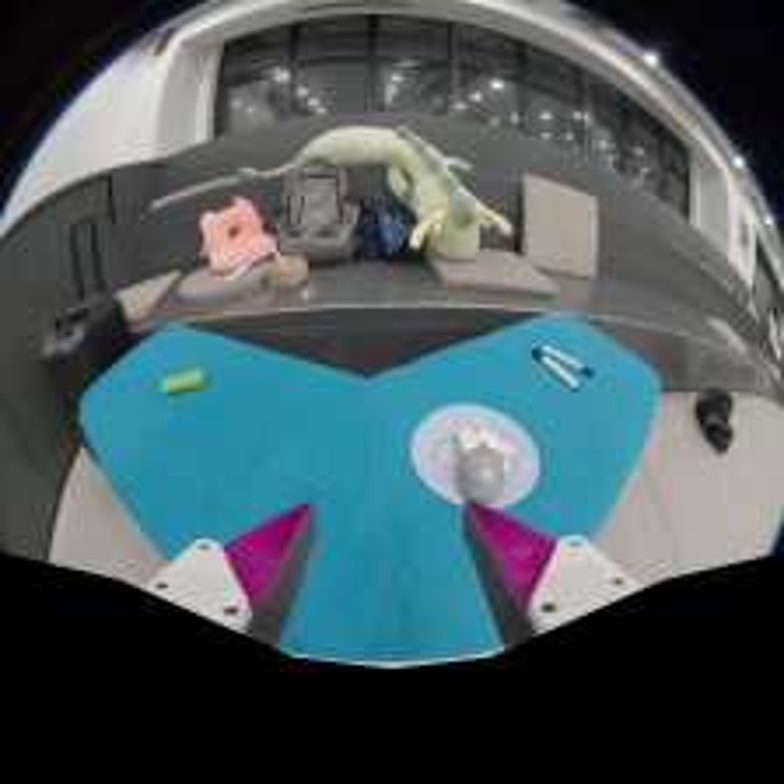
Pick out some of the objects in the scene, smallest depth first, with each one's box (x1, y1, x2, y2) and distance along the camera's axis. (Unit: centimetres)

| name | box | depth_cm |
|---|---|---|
| gray computer mouse | [455, 444, 504, 504] | 37.5 |
| round blue mat | [410, 402, 539, 508] | 45.1 |
| green eraser | [161, 371, 206, 396] | 52.6 |
| green dragon plush toy | [154, 126, 511, 259] | 91.3 |
| gray backpack | [273, 161, 360, 262] | 99.8 |
| pink plush toy | [200, 196, 276, 270] | 105.2 |
| beige cushion | [424, 242, 560, 298] | 106.9 |
| dark blue bag | [354, 203, 416, 259] | 108.7 |
| beige cushion | [522, 175, 598, 280] | 112.7 |

